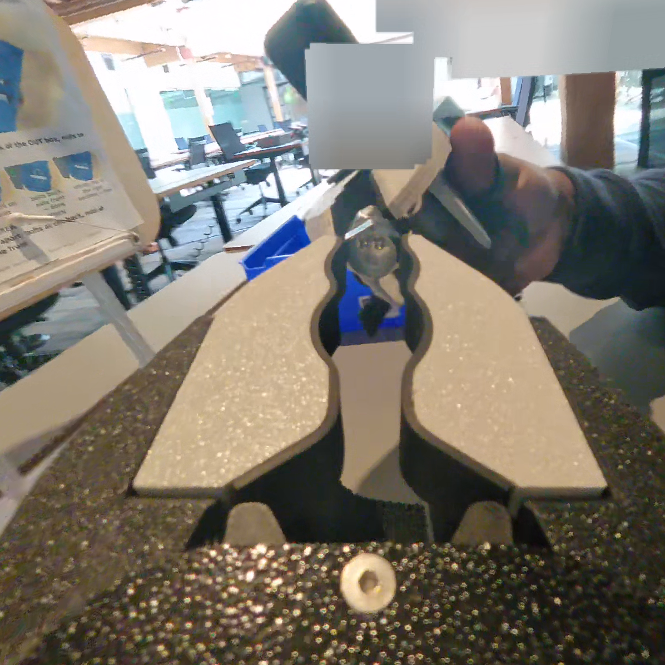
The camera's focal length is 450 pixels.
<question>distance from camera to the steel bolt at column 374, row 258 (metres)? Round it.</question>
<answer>~0.13 metres</answer>
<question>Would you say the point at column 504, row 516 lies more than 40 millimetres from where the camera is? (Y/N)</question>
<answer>Y</answer>
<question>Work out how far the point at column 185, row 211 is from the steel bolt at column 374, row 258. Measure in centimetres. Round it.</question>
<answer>~309 centimetres</answer>
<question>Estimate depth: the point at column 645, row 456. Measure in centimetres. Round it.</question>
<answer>~6 centimetres</answer>
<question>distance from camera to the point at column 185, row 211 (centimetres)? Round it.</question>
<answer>~296 centimetres</answer>
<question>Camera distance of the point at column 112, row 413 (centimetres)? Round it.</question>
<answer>~8 centimetres</answer>
